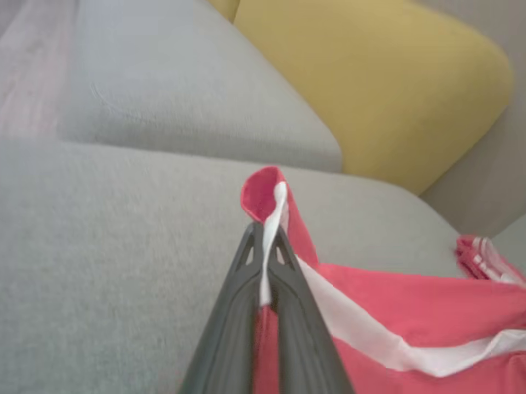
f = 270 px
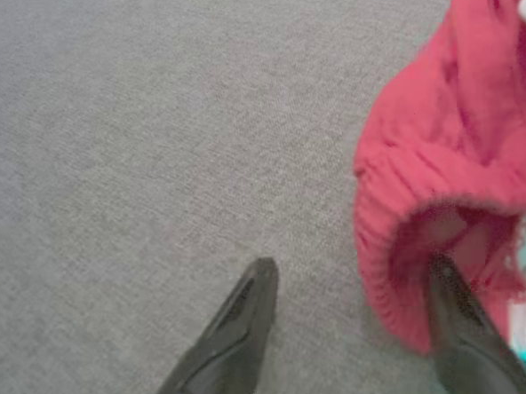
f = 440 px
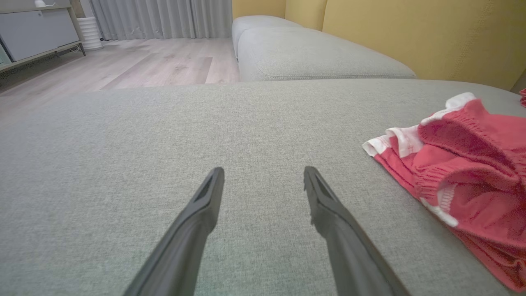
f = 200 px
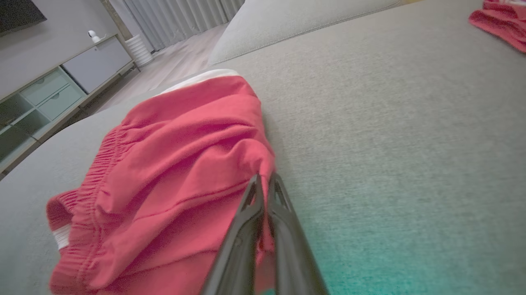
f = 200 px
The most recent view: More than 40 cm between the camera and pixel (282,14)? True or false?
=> True
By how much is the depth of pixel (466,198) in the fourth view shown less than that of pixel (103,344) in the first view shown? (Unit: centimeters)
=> 3.6 cm
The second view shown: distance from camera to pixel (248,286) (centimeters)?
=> 9.9 cm
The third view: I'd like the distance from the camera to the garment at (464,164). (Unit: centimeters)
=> 14.6 cm
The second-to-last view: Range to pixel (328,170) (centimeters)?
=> 19.0 cm
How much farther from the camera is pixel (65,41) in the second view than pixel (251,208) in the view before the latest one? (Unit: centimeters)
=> 9.9 cm
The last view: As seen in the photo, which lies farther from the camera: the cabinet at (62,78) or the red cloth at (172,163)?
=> The cabinet
